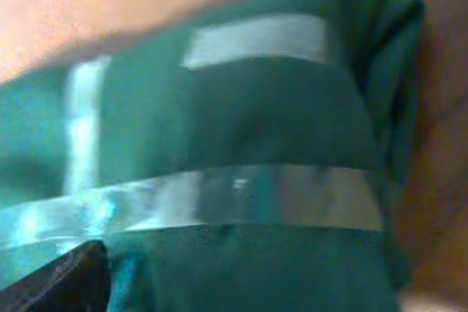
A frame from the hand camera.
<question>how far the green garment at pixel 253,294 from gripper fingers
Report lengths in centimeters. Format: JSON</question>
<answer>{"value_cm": 1.2}</answer>
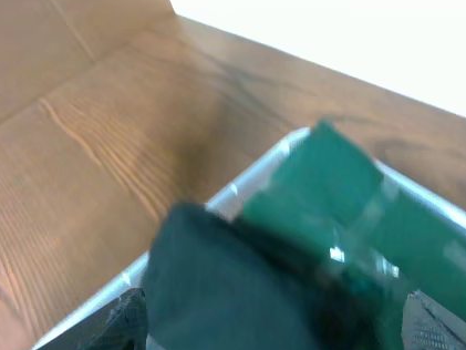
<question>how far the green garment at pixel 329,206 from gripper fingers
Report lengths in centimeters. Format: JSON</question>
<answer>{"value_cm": 15.0}</answer>
